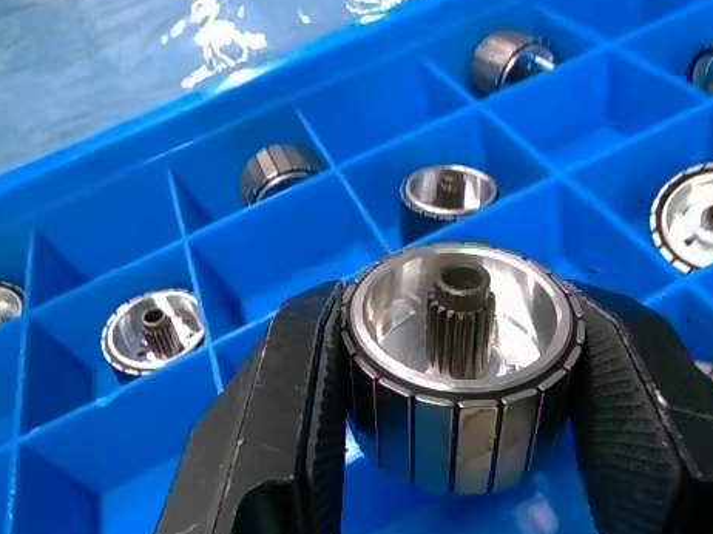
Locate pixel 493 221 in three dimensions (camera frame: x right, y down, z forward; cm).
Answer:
(3.9, -1.3, 17.3)

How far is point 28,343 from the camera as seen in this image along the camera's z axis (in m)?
0.184

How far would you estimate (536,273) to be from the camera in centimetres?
8.7

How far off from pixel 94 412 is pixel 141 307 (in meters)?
0.043

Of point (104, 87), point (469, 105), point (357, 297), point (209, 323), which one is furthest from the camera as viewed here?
point (104, 87)

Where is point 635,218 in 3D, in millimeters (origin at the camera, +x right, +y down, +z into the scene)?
(88, -15, 187)

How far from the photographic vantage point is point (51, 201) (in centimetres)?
22.1

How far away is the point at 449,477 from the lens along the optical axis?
0.271ft

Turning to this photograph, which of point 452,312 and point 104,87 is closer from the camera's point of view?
point 452,312

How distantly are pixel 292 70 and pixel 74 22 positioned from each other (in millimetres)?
414

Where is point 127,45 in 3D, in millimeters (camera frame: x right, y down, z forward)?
(-174, -168, 463)

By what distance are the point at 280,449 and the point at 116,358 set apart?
0.139m

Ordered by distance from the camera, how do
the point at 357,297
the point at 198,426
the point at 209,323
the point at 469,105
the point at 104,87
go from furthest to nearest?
the point at 104,87
the point at 469,105
the point at 209,323
the point at 357,297
the point at 198,426

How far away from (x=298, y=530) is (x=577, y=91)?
19.8 centimetres

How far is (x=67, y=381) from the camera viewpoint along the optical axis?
0.193m

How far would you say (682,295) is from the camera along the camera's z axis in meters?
0.139

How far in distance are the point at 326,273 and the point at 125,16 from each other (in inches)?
16.42

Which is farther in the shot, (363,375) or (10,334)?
(10,334)

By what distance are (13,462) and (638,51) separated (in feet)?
0.770

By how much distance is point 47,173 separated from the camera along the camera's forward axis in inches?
8.54

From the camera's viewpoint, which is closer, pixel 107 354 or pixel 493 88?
pixel 107 354

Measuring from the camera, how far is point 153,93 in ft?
1.270

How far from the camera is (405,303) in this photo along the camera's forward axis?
89 millimetres
